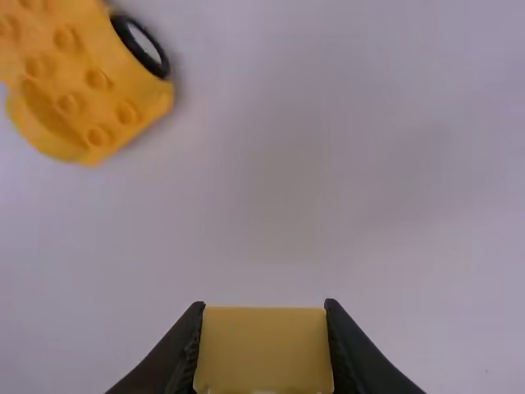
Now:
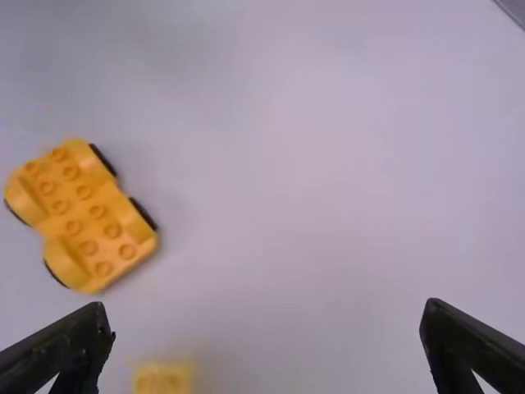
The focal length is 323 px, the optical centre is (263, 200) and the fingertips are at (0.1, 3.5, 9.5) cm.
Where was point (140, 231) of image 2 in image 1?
[140, 85]
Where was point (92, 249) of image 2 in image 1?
[77, 106]
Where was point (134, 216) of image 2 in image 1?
[124, 60]
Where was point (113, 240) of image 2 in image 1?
[104, 95]
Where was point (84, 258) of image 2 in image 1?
[69, 120]
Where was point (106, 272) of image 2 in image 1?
[106, 142]
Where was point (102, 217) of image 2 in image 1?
[77, 53]
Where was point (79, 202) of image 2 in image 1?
[33, 19]
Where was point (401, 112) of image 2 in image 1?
out of view
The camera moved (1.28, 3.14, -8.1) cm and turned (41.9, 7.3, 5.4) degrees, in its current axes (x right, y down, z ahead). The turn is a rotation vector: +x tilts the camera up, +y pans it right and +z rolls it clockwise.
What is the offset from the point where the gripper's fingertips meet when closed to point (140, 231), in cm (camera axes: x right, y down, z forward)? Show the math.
In image 1: (140, 85)
Lens distortion: small
Corrected for the turn = (140, 85) rotated by (-41.9, -7.3, -5.4) degrees = (85, 349)
Disparity in y = 349 - 231 = 118 px
Pixels from centre = 349 - 200 = 149 px
Depth = (focal length * move down - pixels from centre * move ahead) / disparity = (323 * 3.14 - 149 * (-8.1)) / 118 = (1014.22 - (-1206.9)) / 118 = 2221.12 / 118 = 18.8 cm
Right of the camera = (x - centre x) * depth / focal length = (140 - 263) * 18.8 / 323 = -7.2 cm
Down from the camera = (y - centre y) * depth / focal length = (231 - 200) * 18.8 / 323 = 1.8 cm
From the fingertips = (right, down, depth) - fingertips = (-7.2, 1.8, 18.8) - (0.1, 3.5, 9.5) = (-7.3, -1.7, 9.3) cm
Would closing now pinch that exact spot? no
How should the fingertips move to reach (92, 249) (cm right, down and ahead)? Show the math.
In image 1: (77, 106)
Lens distortion: small
Corrected for the turn = (77, 106) rotated by (-41.9, -7.3, -5.4) degrees = (-1, 383)
Disparity in y = 383 - 249 = 134 px
Pixels from centre = 383 - 200 = 183 px
Depth = (focal length * move down - pixels from centre * move ahead) / disparity = (323 * 3.14 - 183 * (-8.1)) / 134 = (1014.22 - (-1482.3)) / 134 = 2496.52 / 134 = 18.6 cm
Right of the camera ~ -10.0 cm
Down from the camera ~ 2.8 cm
From the fingertips = (right, down, depth) - fingertips = (-10.0, 2.8, 18.6) - (0.1, 3.5, 9.5) = (-10.1, -0.7, 9.1) cm
Would closing now pinch that exact spot? no
